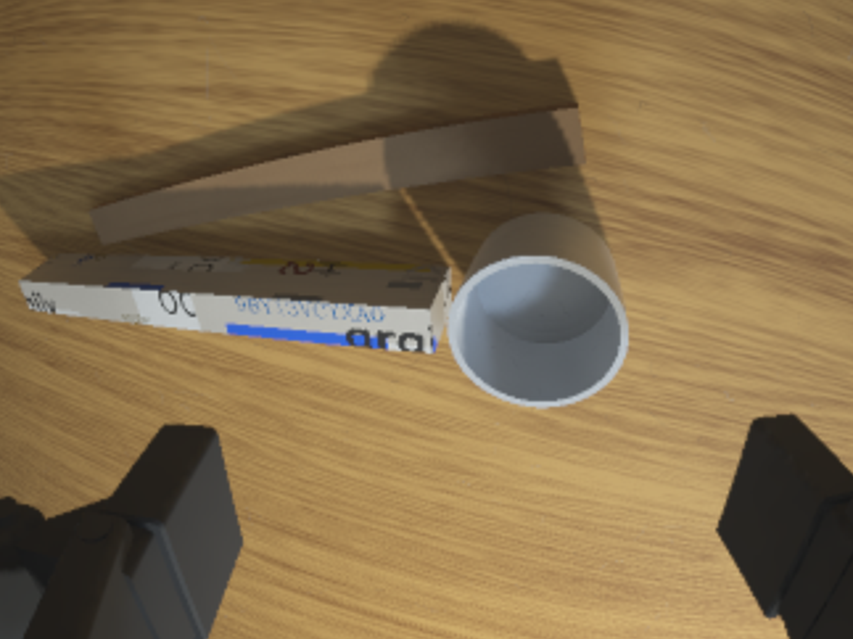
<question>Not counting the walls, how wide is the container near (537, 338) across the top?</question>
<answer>3.7 centimetres</answer>
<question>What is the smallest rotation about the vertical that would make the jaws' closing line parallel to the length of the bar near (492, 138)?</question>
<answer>13°</answer>
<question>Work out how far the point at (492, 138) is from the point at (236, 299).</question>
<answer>7.8 centimetres</answer>
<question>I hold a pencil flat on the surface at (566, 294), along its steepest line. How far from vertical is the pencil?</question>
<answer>90°</answer>
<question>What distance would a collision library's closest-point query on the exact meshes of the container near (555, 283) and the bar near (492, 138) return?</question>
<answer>1.2 centimetres</answer>
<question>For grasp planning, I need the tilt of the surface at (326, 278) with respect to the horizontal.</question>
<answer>90°</answer>
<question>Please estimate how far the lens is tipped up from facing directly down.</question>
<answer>36°</answer>
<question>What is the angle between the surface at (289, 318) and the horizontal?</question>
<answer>0°</answer>
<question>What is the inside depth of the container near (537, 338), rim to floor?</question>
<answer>2.3 centimetres</answer>
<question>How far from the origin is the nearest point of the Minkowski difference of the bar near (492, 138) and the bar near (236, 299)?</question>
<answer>0.7 centimetres</answer>
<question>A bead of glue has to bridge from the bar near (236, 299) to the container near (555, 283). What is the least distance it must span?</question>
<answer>0.5 centimetres</answer>
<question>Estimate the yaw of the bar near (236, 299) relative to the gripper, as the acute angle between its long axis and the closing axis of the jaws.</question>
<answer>4°</answer>
